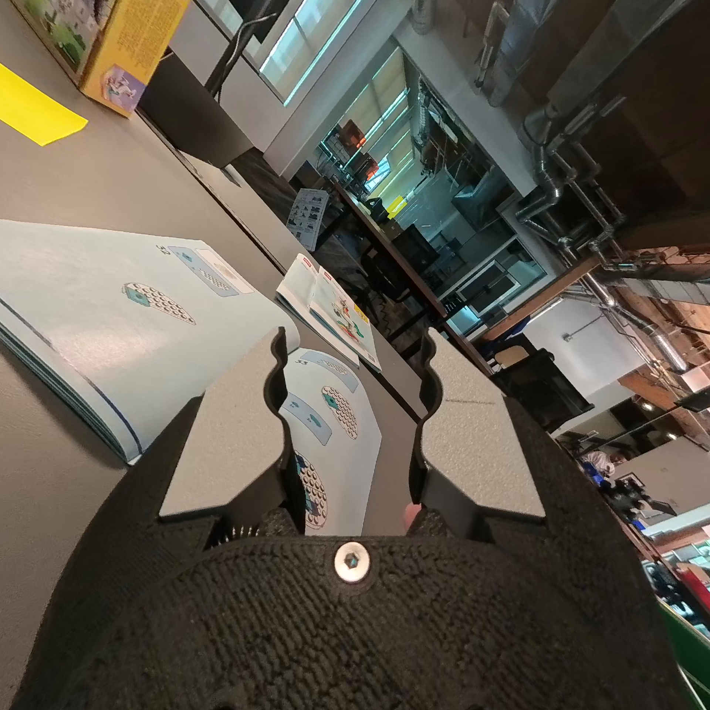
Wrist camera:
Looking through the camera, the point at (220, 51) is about 119.6 in away.
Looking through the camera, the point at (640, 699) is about 1.6 in away.
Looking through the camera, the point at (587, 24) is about 104.9 in away.
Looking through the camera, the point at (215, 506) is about 2.4 in away.
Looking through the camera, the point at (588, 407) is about 64.4 in away.
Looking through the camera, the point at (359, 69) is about 163.5 in away.
